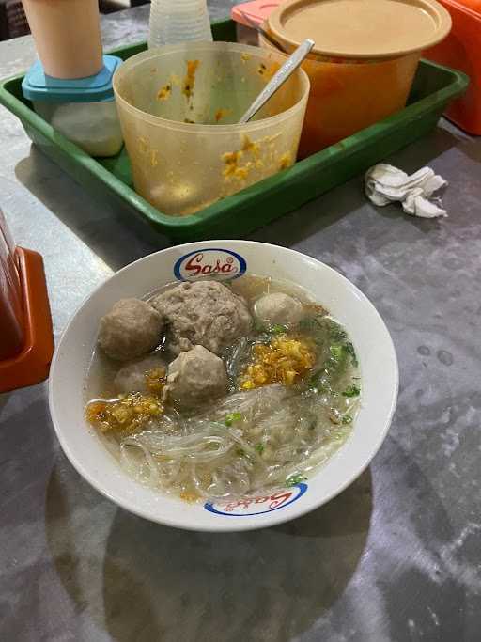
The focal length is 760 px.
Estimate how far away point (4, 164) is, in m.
0.646
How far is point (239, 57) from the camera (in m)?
0.612
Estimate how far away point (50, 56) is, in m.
0.582
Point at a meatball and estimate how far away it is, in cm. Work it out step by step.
Pixel: (203, 316)
Endpoints: (151, 304), (251, 322)
Span in the image = sqrt((251 - 151)^2 + (322 - 304)^2) = 102 px
True span: about 6.1 cm
Depth = focal length * true span / span in the image = 760 * 6.1 / 102 = 45.5 cm
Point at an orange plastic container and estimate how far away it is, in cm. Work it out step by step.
Pixel: (351, 96)
Endpoints: (304, 120), (419, 58)
Span in the image = sqrt((419 - 304)^2 + (120 - 58)^2) = 131 px
True span: about 10.5 cm
Depth = focal length * true span / span in the image = 760 * 10.5 / 131 = 60.9 cm
